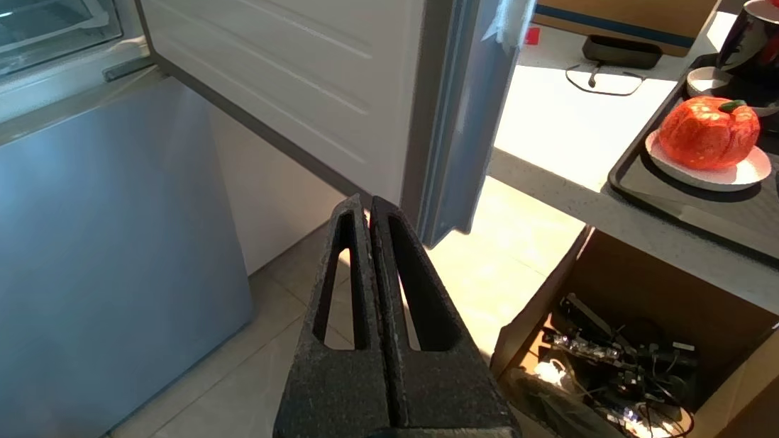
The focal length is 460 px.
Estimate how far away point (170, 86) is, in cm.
78.2
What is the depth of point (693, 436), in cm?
107.6
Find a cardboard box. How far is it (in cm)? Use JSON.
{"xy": [650, 6], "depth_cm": 64.4}
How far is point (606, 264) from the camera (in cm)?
115.7
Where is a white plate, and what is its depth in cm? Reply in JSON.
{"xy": [732, 179], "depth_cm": 44.9}
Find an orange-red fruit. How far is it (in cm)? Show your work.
Position in the image: (706, 135)
Endpoints: (708, 96), (708, 169)
Span in the image = 169 − 96 = 73 px
Actual span ≈ 7.9 cm
Depth = focal length × actual span / span in the image = 460 × 7.9 / 73 = 49.8 cm
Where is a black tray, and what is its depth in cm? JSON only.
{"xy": [738, 216], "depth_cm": 43.0}
